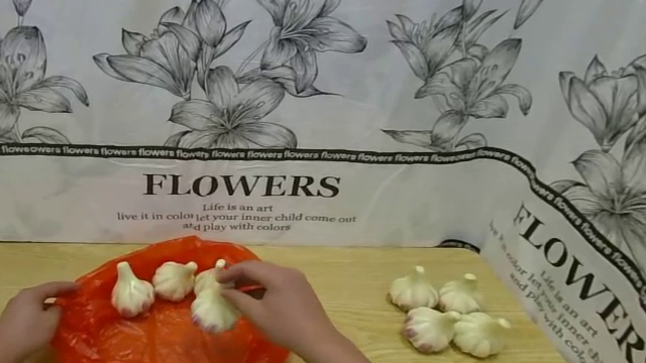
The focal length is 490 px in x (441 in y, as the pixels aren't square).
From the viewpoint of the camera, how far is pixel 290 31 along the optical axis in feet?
2.06

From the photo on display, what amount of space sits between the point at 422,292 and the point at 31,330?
51.3 cm

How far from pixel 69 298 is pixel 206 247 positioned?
20.5 centimetres

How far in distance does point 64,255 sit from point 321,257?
16.52 inches

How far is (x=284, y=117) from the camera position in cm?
69.1

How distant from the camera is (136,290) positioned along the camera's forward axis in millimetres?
599

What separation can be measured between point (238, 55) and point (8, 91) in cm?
30.3

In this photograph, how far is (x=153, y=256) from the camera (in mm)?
646

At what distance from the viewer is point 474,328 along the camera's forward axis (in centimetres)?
68.0

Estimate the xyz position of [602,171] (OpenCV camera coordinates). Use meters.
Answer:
(0.320, -0.012, 0.688)

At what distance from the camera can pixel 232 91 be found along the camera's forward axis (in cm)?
64.4

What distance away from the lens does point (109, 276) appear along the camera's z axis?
0.60 meters

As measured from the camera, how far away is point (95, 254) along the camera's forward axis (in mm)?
704

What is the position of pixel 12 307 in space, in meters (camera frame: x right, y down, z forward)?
(-0.339, 0.157, 0.473)

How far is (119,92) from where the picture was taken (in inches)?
23.76

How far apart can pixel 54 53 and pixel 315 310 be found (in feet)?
1.50

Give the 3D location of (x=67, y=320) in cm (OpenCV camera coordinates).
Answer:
(-30.4, 18.8, 53.1)
